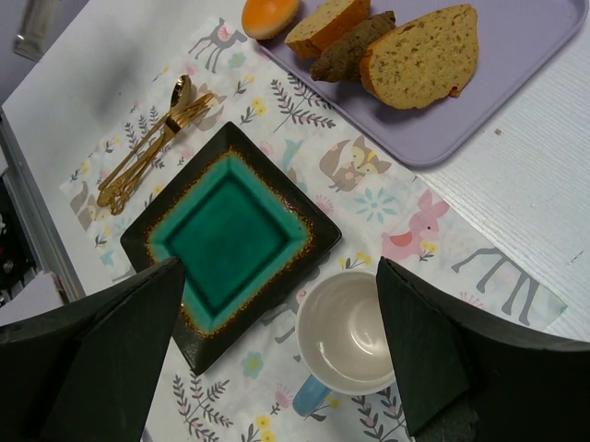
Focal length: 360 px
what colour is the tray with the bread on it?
The tray is light purple.
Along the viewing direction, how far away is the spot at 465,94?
35.2 centimeters
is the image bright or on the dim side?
A bit dim
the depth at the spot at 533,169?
31.6 centimeters
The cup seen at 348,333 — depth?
28.5 centimeters
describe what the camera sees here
A gripper hovers over a white table with a square plate, a cup and gold cutlery on an animal-print mat, next to a tray holding bread and other food.
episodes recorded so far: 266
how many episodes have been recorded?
266 episodes
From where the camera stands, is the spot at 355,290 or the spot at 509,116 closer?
The spot at 355,290
